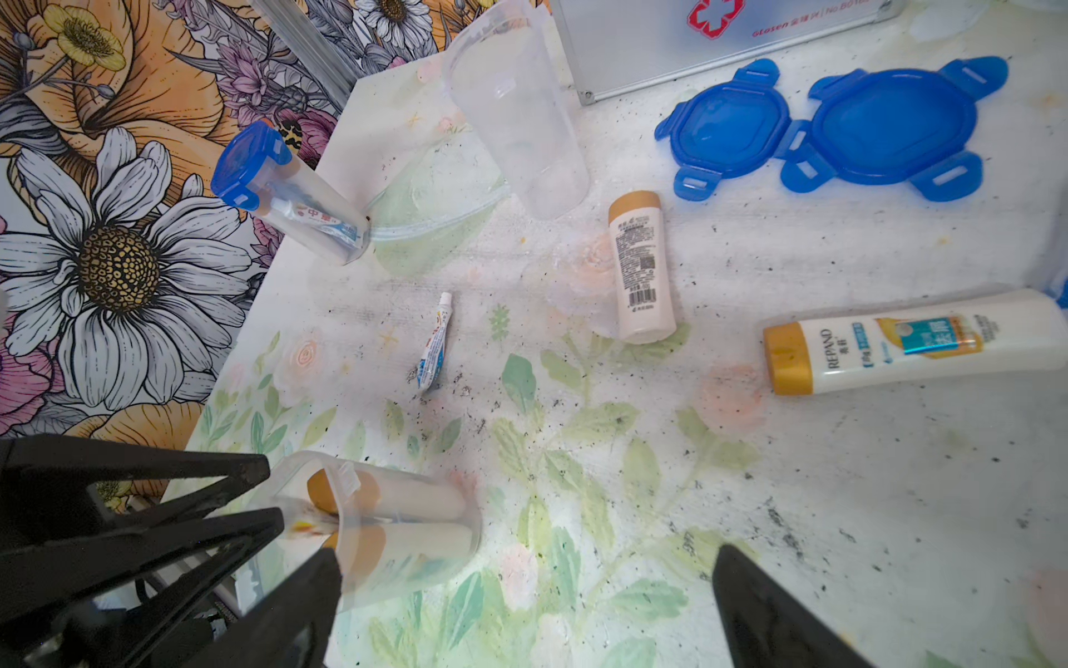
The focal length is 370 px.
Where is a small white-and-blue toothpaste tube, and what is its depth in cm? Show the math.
Location: (431, 360)
Edge pixels: (422, 390), (452, 299)
Apparent size = √((452 - 422)² + (390 - 299)²) = 96 px
True size ≈ 9.0 cm
Depth = focal length × true size / apparent size = 370 × 9.0 / 96 = 34.7 cm
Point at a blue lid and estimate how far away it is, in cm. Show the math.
Location: (257, 145)
Edge pixels: (224, 201), (275, 129)
Apparent size = √((275 - 224)² + (201 - 129)²) = 88 px
True size ≈ 8.3 cm
Depth = focal length × true size / apparent size = 370 × 8.3 / 88 = 34.9 cm
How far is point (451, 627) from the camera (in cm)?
28.2
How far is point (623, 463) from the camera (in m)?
0.267
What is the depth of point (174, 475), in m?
0.165
